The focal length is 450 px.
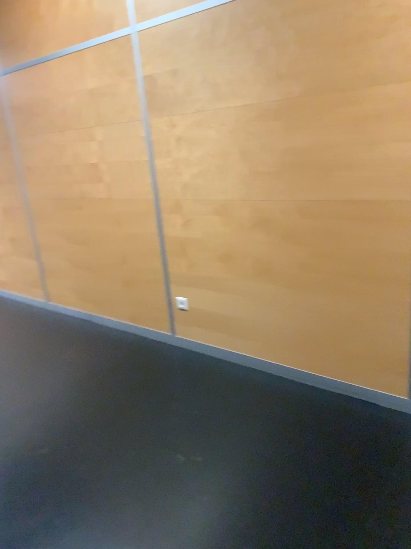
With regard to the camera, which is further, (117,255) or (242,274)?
(117,255)

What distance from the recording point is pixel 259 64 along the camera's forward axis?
2.26 meters

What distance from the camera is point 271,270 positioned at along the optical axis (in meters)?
2.57

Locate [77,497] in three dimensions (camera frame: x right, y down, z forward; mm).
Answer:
(-543, 974, 1931)

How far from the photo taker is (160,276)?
3.15 m

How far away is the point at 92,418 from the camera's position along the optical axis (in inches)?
97.4

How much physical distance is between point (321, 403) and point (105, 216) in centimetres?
197

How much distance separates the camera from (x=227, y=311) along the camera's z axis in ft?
9.40

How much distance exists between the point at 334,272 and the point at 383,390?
66 cm

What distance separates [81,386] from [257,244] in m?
1.39

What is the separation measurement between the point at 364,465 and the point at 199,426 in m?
0.80

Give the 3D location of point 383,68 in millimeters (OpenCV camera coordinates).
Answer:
(756, -845, 1919)

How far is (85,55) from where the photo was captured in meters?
2.98

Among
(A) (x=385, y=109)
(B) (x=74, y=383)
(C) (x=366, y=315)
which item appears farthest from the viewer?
(B) (x=74, y=383)

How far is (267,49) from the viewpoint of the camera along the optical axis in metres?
2.20

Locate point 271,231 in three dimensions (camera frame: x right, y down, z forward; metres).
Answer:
(0.37, -0.20, 2.49)

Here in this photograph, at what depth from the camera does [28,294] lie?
14.4 feet

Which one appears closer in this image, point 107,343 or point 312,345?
point 312,345

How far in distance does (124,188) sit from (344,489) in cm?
223

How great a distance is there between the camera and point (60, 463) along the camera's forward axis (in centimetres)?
215

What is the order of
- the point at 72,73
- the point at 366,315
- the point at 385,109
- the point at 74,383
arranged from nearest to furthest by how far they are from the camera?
the point at 385,109 < the point at 366,315 < the point at 74,383 < the point at 72,73

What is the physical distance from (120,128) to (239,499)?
2.29m

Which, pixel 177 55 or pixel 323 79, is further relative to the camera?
pixel 177 55
